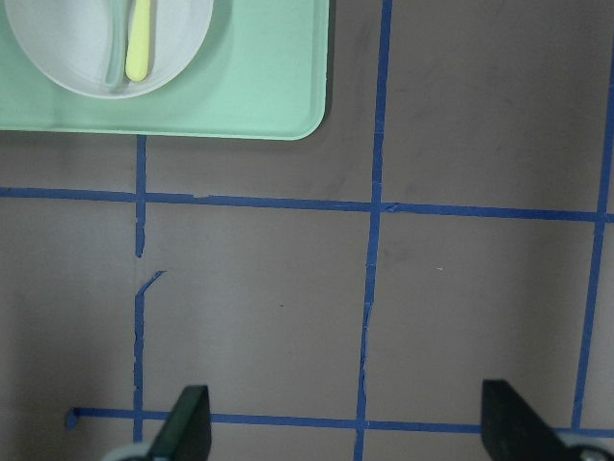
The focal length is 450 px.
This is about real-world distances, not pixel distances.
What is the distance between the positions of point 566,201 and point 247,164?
0.331 m

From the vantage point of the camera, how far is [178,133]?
0.443 metres

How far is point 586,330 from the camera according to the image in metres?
0.473

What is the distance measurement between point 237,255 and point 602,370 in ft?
1.348

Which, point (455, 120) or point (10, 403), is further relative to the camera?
point (10, 403)

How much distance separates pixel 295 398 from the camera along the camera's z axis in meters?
0.482

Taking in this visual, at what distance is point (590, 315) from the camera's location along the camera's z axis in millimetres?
471

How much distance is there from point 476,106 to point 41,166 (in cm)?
44.7

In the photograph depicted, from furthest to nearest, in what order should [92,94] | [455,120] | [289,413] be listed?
[289,413], [455,120], [92,94]

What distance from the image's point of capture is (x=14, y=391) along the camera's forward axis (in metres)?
0.483

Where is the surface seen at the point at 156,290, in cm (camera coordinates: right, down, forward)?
(-15.8, 6.3, 47.1)

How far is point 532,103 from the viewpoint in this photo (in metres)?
0.450

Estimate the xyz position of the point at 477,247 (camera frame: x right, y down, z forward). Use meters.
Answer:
(0.178, 0.018, 0.465)

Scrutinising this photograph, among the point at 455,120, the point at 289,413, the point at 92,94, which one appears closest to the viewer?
the point at 92,94

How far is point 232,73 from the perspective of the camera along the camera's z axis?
1.466 ft

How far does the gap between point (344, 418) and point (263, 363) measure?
0.350ft

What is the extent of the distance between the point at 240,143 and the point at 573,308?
15.32 inches

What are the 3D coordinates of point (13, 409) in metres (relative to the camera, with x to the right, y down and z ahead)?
(-0.321, 0.195, 0.485)

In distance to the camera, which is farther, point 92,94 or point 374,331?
point 374,331

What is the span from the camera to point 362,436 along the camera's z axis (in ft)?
1.595

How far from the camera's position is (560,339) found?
0.474 meters

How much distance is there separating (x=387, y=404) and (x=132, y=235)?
324 millimetres
